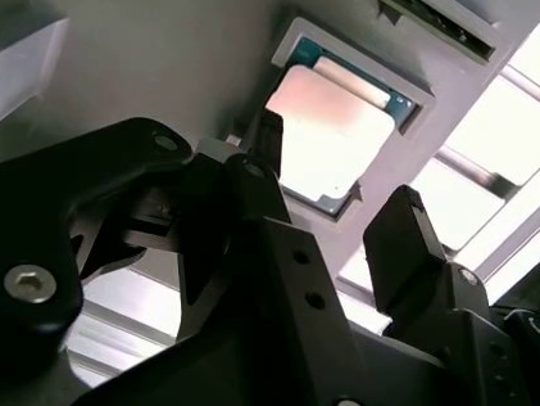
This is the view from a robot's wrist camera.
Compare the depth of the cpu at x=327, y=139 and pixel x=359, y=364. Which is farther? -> The cpu at x=327, y=139
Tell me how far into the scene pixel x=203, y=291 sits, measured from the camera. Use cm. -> 11 cm
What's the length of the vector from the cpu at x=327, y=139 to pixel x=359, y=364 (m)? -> 0.12 m
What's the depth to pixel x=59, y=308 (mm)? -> 67 mm
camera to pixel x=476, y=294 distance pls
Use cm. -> 12 cm
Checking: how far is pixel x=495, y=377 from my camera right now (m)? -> 0.08 m
